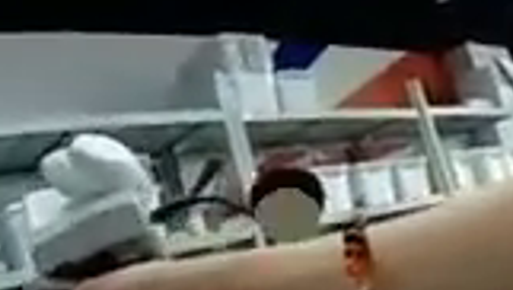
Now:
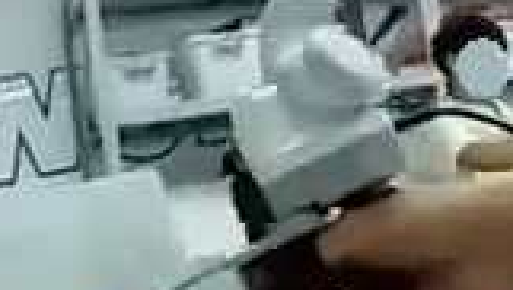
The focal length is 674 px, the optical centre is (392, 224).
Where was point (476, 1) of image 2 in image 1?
[291, 149]
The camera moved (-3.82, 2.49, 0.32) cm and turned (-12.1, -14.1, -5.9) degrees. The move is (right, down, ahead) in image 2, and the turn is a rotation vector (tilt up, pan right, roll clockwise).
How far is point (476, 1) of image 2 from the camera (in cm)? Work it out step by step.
Match in image 1: (291, 149)
Lens distortion: too large to triangulate
Depth ≈ 368.2 cm
